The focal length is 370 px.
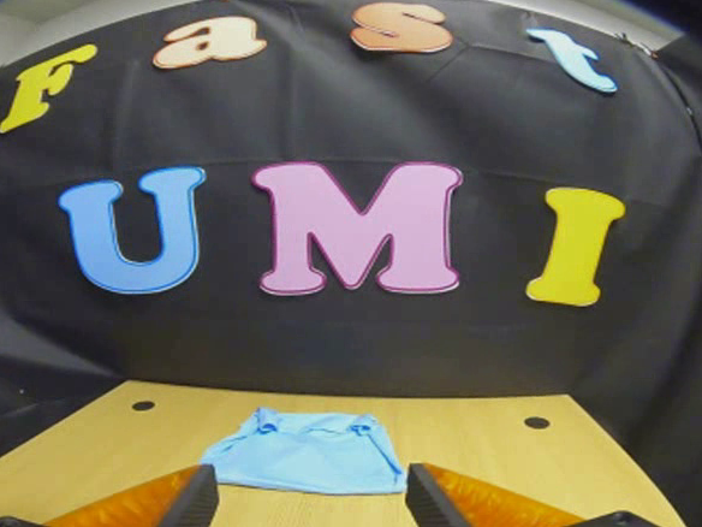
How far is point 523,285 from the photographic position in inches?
27.46

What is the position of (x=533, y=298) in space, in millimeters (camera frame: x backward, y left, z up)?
(-704, -393, -63)

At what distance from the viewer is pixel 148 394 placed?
2.467 ft

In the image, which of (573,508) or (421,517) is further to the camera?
(573,508)

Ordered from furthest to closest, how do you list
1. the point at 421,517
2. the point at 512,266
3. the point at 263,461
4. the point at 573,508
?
1. the point at 512,266
2. the point at 263,461
3. the point at 573,508
4. the point at 421,517

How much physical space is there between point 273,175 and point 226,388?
572 mm

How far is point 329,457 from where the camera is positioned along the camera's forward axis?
1.824ft

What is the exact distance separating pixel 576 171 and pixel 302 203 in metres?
0.58

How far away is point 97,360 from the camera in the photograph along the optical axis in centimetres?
70.6

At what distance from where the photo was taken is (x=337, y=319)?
730 millimetres

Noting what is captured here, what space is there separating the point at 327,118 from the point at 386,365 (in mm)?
586

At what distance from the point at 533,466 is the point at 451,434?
0.20 m

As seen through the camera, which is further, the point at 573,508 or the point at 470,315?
the point at 470,315

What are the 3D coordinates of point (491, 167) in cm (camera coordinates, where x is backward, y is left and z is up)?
(-63.0, -26.8, 22.1)

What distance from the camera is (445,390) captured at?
78.3 centimetres

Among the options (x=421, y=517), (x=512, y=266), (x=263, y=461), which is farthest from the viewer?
(x=512, y=266)

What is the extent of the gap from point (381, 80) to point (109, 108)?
1.872 ft

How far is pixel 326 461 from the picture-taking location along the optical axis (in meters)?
0.54

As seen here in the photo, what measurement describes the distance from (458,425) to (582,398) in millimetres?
442

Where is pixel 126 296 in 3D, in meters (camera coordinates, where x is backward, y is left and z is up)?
(-0.704, 0.500, -0.061)

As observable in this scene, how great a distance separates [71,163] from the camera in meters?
0.58

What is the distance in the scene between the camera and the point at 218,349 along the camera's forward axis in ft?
2.49

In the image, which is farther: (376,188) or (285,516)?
(376,188)
